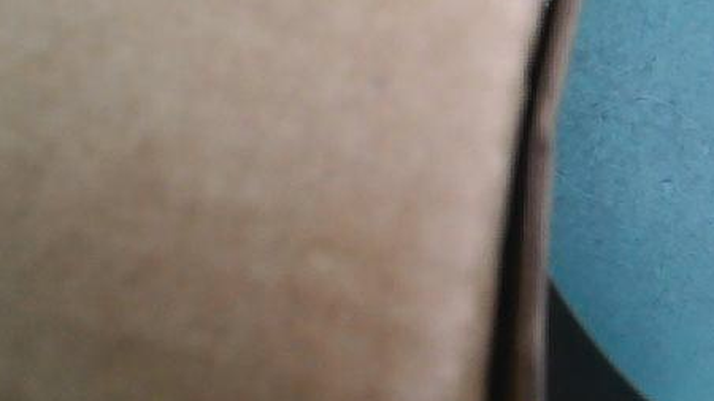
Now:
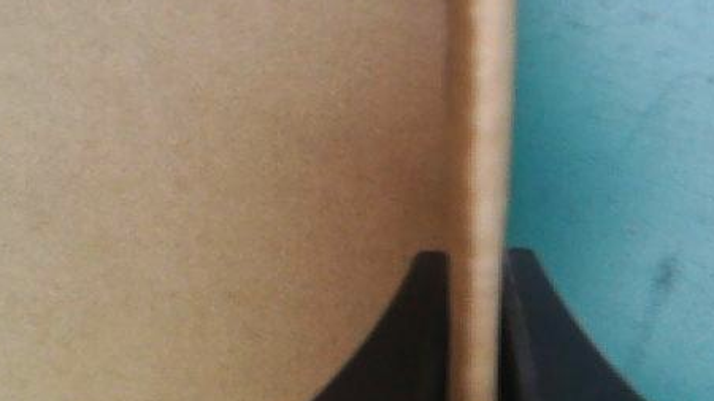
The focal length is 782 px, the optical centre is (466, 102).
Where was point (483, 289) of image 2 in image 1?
moved
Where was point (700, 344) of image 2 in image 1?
out of view
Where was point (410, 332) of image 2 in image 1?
on the gripper
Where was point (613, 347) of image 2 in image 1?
out of view
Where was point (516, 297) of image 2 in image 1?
on the gripper
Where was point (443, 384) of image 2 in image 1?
on the gripper
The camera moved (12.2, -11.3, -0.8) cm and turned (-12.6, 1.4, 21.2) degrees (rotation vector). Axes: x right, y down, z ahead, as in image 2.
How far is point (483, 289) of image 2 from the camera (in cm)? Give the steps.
In image 1: it moved, so can't triangulate
Depth by eye ≈ 9.1 cm
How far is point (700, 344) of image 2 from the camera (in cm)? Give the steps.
In image 1: out of view, so can't triangulate
Depth by eye ≈ 23.4 cm
